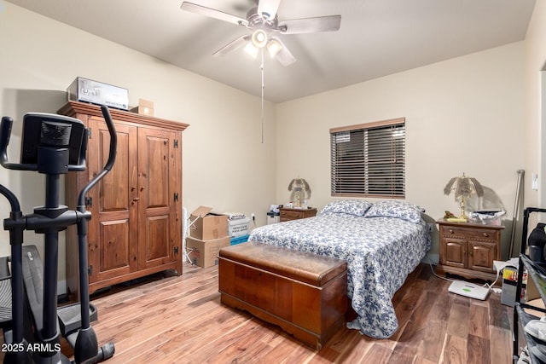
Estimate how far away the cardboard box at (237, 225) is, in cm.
409.4
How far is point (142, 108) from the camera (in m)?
3.002
